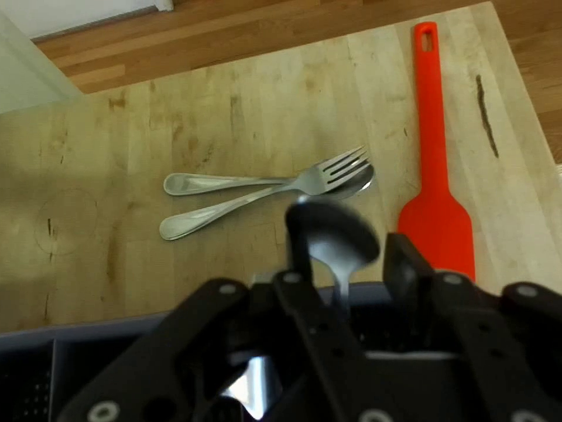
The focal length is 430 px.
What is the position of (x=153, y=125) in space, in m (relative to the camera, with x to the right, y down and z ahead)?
(-0.130, -0.087, 0.434)

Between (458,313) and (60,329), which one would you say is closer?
(458,313)

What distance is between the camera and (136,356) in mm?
91

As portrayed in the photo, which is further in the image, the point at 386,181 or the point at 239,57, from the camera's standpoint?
the point at 239,57

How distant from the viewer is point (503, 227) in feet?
1.111

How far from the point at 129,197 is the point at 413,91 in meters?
0.282

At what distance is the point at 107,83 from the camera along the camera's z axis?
165.7 centimetres

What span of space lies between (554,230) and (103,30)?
1.876m

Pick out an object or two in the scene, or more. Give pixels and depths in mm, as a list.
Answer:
- silver spoon (339, 252): 161 mm
- wooden tabletop (209, 264): 373 mm

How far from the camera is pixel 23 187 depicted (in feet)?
1.431

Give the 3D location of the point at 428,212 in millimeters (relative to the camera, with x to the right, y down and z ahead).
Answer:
(117, 1, 346)

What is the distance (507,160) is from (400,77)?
0.120 metres

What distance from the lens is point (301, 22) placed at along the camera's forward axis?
62.57 inches

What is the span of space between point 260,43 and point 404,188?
1372mm

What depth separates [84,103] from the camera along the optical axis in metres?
0.460

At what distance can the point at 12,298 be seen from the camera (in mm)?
395

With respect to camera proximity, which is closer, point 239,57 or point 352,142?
point 352,142

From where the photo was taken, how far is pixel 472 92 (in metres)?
0.383
